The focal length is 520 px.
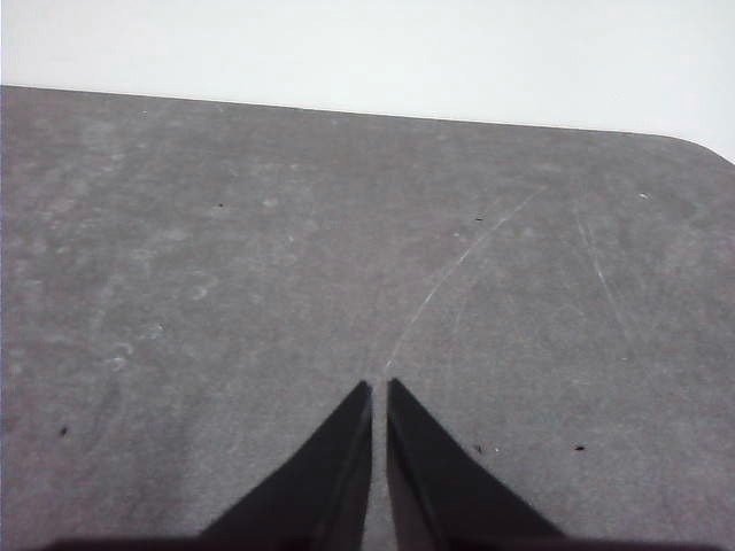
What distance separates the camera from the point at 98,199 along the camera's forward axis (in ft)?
1.396

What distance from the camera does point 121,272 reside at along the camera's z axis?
34.7cm

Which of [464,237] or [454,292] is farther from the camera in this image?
[464,237]

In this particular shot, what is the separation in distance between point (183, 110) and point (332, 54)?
0.193 m

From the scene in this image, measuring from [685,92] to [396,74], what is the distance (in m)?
0.373

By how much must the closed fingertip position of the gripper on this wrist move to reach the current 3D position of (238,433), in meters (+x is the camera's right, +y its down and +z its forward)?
(-0.068, 0.047, 0.127)

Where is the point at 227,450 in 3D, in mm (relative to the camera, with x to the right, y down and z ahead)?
(-69, 82, 242)

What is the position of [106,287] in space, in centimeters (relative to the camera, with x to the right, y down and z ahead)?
(-17.3, 0.9, 33.3)

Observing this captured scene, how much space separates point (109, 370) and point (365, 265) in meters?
0.181

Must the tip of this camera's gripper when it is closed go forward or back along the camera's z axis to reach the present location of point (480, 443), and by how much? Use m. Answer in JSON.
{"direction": "forward", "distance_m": 0.137}

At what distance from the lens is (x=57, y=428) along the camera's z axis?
242 mm

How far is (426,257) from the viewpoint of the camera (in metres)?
0.401

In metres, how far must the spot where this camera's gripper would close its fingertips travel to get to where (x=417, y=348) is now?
0.193

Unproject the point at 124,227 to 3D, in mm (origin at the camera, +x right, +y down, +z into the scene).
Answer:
(-191, -35, 394)

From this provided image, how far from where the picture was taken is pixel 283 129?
609 mm

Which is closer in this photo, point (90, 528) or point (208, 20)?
point (90, 528)

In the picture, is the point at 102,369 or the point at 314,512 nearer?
the point at 314,512

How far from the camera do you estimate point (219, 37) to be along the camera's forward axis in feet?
2.035

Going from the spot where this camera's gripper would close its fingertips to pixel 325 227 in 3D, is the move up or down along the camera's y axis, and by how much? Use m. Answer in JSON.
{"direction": "up", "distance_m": 0.068}

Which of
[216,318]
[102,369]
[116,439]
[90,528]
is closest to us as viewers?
[90,528]

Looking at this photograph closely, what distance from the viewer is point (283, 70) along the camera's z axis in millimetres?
645

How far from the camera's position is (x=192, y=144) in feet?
1.776

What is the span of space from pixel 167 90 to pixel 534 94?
467 mm

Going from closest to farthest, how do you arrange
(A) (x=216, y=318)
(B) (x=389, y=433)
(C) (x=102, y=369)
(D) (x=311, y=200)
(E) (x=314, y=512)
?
(E) (x=314, y=512) → (B) (x=389, y=433) → (C) (x=102, y=369) → (A) (x=216, y=318) → (D) (x=311, y=200)

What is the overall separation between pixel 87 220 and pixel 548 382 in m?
0.349

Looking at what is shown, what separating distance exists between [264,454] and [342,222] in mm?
234

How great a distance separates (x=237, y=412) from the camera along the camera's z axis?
0.854 feet
